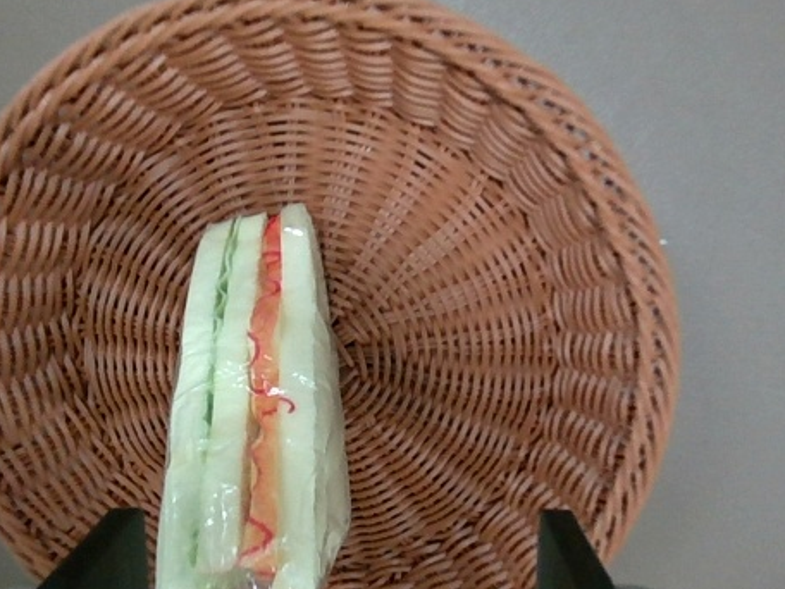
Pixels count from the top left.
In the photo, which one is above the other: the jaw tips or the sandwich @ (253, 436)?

The sandwich @ (253, 436).

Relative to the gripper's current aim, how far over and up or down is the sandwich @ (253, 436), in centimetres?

3.4 to the left and 0.1 up

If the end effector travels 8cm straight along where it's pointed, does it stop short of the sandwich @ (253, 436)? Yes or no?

No.

